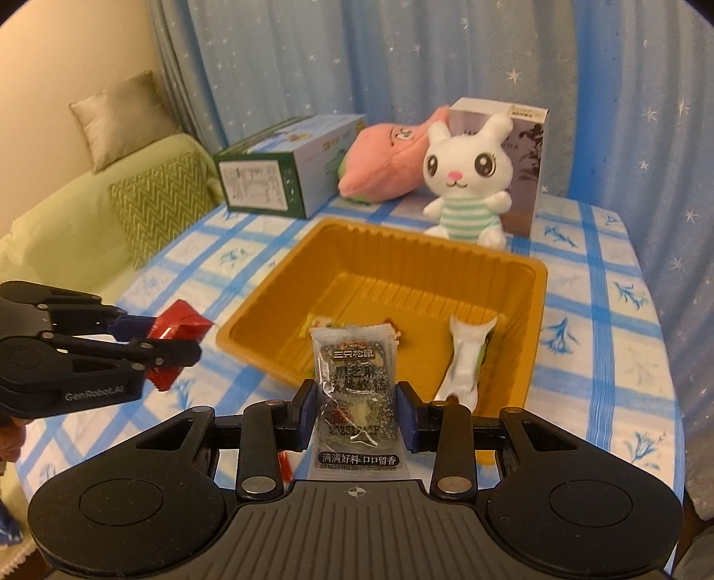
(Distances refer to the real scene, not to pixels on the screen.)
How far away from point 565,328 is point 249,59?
3.907ft

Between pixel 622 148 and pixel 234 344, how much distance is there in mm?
701

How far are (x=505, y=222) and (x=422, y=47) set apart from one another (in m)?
0.452

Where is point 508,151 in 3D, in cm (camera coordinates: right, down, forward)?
(20.3, -21.1, 37.8)

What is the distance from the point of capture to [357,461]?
123mm

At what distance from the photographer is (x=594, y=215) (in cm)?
48.4

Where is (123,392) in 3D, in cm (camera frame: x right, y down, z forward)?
(-11.5, 4.1, 13.2)

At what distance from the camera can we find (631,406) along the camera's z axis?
241mm

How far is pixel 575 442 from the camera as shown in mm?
64

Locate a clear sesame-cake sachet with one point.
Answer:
(354, 392)

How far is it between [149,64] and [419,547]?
1.917 m

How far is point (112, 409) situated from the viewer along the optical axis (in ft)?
1.067

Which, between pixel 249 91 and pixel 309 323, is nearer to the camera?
pixel 309 323

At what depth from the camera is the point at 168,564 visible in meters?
0.033

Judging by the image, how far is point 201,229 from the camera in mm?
596

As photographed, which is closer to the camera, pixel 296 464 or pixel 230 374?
pixel 296 464

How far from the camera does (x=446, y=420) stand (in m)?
0.085

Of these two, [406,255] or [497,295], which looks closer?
[497,295]
